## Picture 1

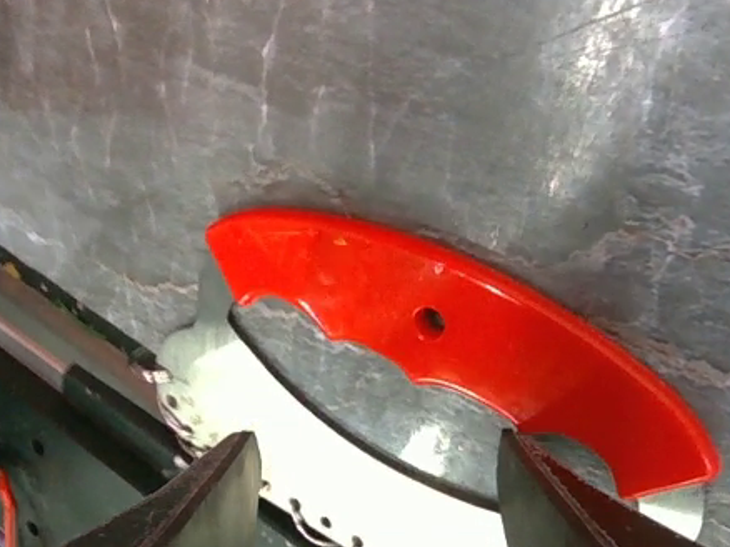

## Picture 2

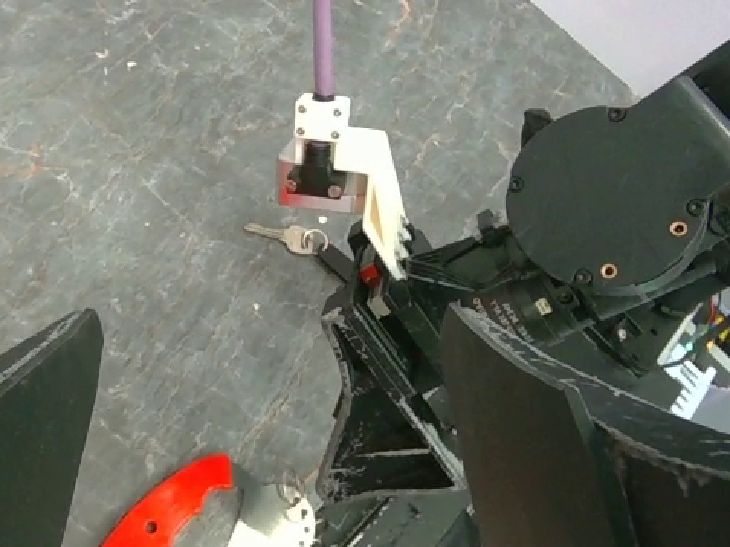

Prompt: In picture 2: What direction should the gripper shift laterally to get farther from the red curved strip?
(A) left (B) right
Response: B

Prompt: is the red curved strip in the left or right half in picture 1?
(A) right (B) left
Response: A

